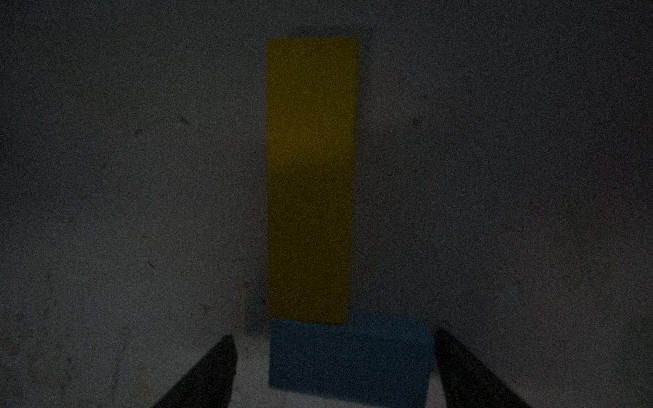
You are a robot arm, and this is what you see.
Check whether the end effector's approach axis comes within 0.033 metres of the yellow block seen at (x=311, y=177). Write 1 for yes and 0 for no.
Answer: 0
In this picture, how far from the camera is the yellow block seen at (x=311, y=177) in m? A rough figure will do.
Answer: 0.08 metres from the camera.
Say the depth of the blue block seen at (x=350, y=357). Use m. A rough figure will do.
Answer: Maybe 0.08 metres.
